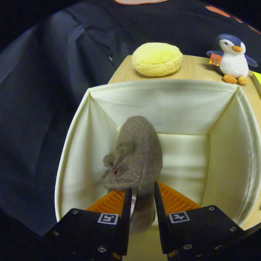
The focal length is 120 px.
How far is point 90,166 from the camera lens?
0.509 ft

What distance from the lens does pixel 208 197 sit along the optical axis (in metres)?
0.146

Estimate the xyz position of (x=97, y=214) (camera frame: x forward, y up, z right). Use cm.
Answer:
(6.1, -6.7, -2.5)

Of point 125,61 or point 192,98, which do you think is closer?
point 192,98

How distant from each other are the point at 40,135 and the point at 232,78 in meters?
0.853

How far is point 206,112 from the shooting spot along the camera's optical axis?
14.7cm

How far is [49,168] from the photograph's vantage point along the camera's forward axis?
50.7 centimetres

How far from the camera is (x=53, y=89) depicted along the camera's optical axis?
0.509 meters

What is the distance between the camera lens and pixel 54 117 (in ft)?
1.794

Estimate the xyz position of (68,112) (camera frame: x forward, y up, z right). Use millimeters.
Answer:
(640, 127, -370)

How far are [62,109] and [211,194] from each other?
743 mm

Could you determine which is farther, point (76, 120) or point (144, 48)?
point (144, 48)

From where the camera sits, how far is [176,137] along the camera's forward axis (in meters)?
0.235

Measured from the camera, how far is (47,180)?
0.477m

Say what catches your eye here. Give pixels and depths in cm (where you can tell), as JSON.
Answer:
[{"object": "plush penguin", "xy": [232, 59]}, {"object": "yellow round cushion", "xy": [157, 59], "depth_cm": 27.0}, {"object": "cream fabric storage box", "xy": [232, 152], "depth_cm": 10.5}, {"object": "grey-brown fuzzy shoe", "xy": [136, 155], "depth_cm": 13.5}]

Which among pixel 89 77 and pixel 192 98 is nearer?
pixel 192 98

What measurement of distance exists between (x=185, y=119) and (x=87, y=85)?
68.7cm

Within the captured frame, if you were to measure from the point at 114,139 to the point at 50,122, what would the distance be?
1.658 ft
